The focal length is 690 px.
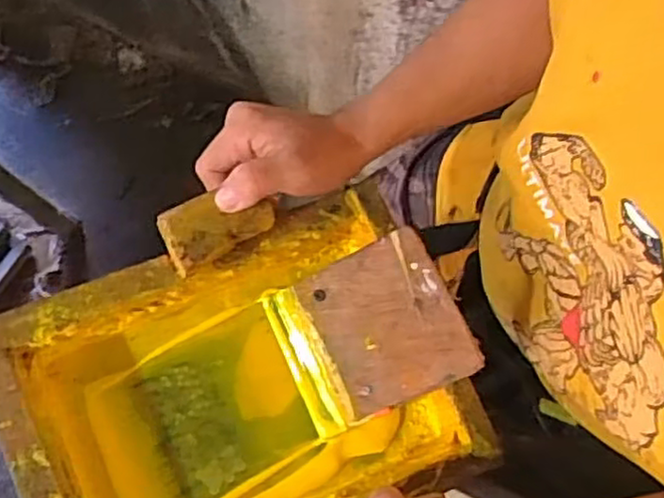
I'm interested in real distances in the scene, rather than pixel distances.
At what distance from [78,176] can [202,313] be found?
124.8cm

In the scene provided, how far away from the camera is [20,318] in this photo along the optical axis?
1.304ft

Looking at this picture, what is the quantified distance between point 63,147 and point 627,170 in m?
1.482

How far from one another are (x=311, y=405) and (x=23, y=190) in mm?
978

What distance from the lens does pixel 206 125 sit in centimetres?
158.9

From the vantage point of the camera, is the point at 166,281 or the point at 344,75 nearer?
the point at 166,281

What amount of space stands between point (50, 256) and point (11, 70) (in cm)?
45.8

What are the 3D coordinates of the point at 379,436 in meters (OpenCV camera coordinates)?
(0.032, 0.126, 0.466)

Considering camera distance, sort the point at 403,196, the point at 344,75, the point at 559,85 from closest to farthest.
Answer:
1. the point at 559,85
2. the point at 403,196
3. the point at 344,75

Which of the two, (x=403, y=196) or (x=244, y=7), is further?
(x=244, y=7)

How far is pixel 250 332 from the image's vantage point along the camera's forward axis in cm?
46.6

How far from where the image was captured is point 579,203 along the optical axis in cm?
37.5

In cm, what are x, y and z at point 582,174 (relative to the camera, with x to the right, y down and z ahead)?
(13.1, -3.9, 36.2)

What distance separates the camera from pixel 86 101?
159.9 cm

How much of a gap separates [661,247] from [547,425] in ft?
1.034

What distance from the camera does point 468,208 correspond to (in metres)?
0.697

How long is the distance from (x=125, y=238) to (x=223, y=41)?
0.562 metres

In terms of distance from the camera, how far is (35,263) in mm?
1469

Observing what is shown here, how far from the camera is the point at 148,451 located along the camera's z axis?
16.97 inches

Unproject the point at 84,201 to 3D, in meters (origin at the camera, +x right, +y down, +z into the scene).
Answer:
(-0.569, -0.109, 1.591)

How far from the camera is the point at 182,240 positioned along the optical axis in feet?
1.355

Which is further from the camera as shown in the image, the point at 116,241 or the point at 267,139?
the point at 116,241

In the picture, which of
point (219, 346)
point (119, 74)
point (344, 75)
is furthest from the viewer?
point (119, 74)
